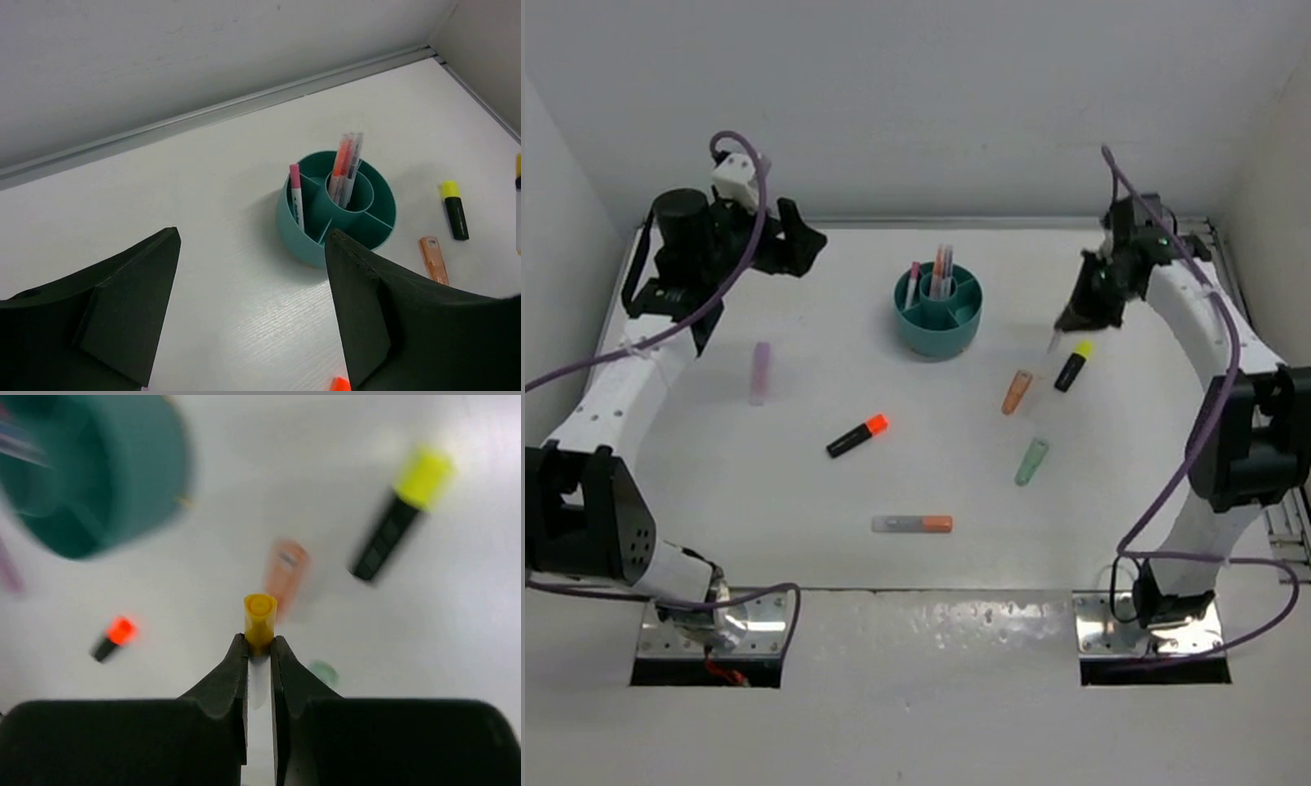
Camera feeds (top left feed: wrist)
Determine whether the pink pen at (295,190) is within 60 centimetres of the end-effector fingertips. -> Yes.
